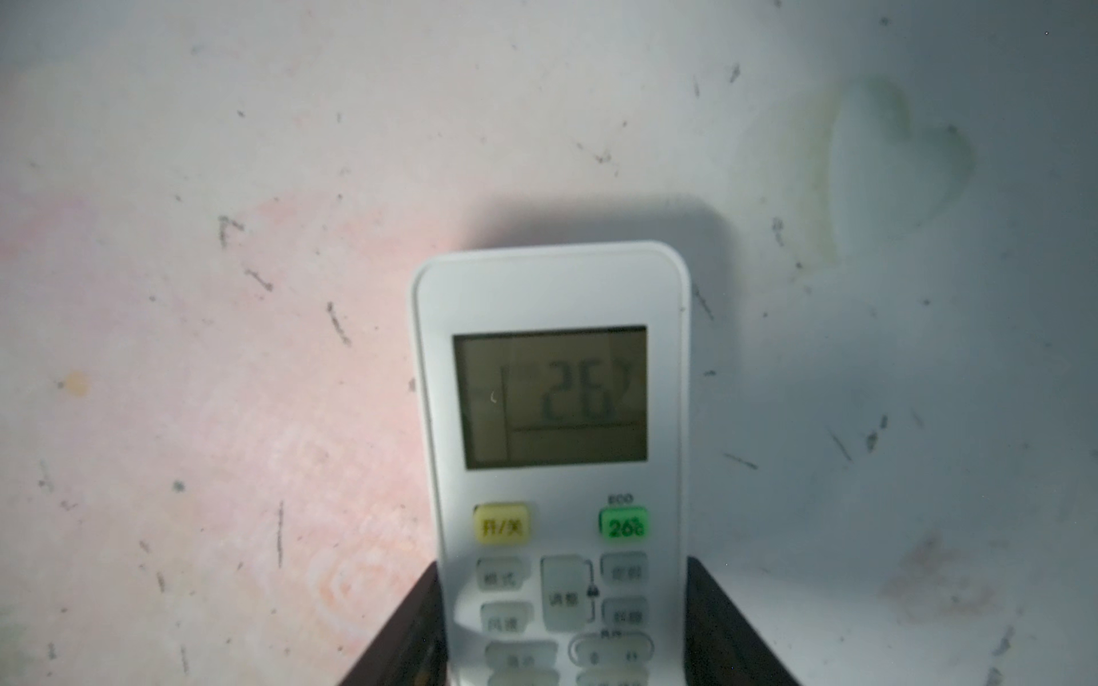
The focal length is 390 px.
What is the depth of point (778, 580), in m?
0.104
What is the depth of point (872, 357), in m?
0.094
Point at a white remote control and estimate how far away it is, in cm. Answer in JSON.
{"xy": [551, 334], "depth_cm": 7.5}
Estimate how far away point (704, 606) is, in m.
0.077
